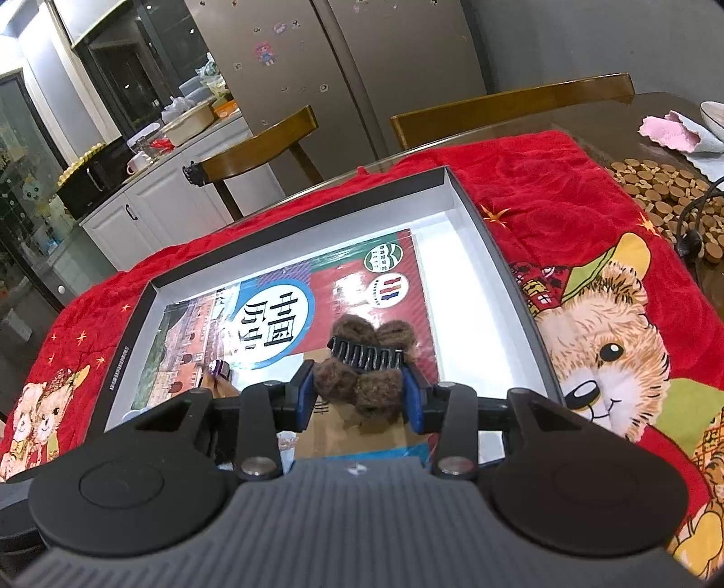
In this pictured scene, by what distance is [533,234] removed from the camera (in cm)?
22.1

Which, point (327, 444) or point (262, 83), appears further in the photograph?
point (262, 83)

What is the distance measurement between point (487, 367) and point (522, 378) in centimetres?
2.3

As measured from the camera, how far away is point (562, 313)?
0.171m

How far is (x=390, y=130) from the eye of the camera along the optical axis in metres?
1.208

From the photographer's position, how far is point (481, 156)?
0.302 m

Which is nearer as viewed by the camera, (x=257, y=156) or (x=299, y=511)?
(x=299, y=511)

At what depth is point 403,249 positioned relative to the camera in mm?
250

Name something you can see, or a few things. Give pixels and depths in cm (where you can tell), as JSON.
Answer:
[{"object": "wooden trivet", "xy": [656, 190]}, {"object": "pink cloth", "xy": [669, 132]}, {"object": "box", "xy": [493, 258], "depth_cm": 18.1}, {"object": "red blanket", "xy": [566, 217], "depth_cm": 21.2}]

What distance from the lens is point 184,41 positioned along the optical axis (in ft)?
4.677

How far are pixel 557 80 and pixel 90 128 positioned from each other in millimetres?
2584

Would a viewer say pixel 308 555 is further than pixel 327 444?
No

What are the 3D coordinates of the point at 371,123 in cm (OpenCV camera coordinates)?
(5.0, -62.5, 118.3)

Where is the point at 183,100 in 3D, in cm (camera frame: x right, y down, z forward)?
(-91.2, -98.0, 139.5)

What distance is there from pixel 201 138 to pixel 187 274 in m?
1.484

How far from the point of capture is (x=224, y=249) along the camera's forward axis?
303 mm

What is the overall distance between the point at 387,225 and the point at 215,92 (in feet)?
5.809

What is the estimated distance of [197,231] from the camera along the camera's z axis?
1.781 m
